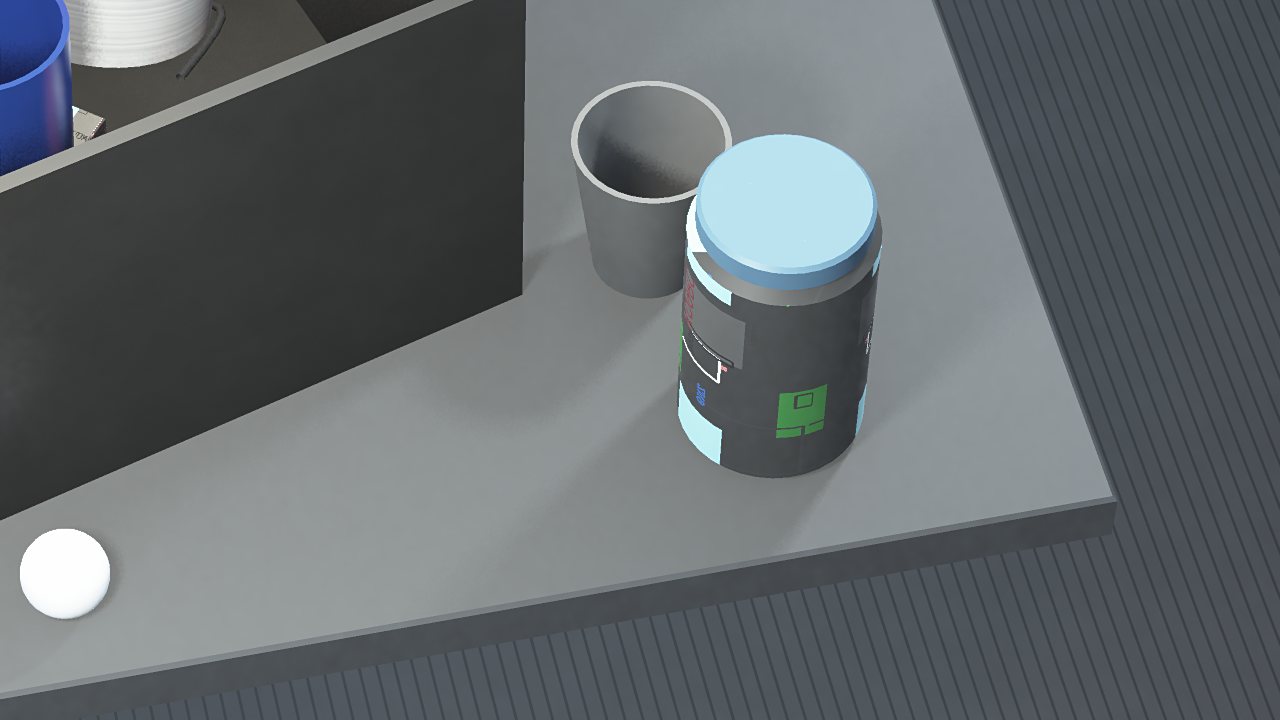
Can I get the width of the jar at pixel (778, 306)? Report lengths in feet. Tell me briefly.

It measures about 0.3ft.

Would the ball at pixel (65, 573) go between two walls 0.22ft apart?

yep

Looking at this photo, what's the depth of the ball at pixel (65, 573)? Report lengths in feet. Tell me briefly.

It's 6.7ft away.

